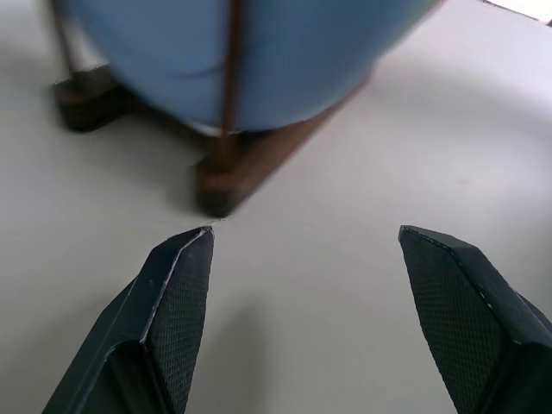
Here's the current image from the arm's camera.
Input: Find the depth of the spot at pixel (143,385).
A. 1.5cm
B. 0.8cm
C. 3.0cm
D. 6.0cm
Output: D.
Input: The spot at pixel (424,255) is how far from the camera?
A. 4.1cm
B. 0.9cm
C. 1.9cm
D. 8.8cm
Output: D.
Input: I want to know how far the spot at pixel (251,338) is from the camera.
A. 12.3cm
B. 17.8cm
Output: A.
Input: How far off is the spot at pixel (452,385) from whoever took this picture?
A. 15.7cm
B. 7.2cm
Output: B.
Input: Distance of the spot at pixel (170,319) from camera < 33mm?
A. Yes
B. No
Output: B.
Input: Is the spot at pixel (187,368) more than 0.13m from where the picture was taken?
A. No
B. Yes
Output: A.
